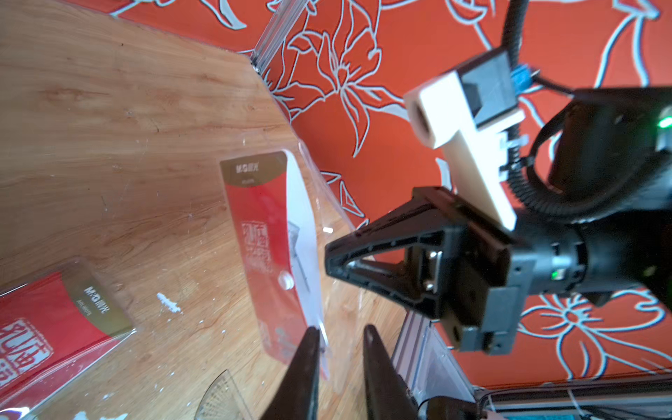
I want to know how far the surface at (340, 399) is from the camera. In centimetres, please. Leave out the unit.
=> 33.7
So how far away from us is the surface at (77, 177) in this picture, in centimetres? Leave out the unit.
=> 24.8
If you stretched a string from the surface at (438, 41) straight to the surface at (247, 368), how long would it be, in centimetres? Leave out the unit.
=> 59.0
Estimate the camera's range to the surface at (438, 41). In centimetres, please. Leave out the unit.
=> 45.8
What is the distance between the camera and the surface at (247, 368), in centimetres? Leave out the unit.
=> 27.6
